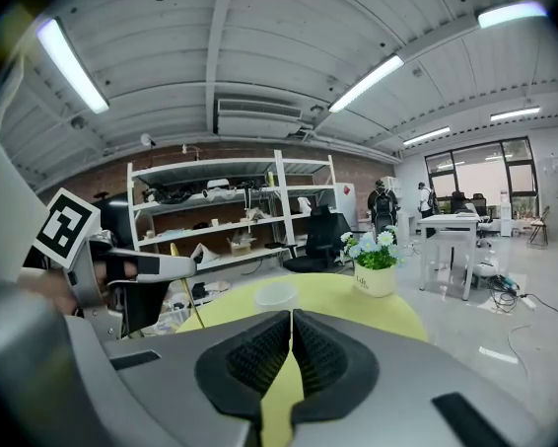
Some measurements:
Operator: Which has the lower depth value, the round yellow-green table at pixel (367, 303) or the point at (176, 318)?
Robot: The round yellow-green table at pixel (367, 303) is the nearer one.
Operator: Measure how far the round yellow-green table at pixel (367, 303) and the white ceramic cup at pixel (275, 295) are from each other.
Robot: Roughly 0.26 m.
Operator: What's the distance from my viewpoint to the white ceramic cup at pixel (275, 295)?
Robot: I'd say 0.36 m.
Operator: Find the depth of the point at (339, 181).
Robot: 3.62 m from the camera.
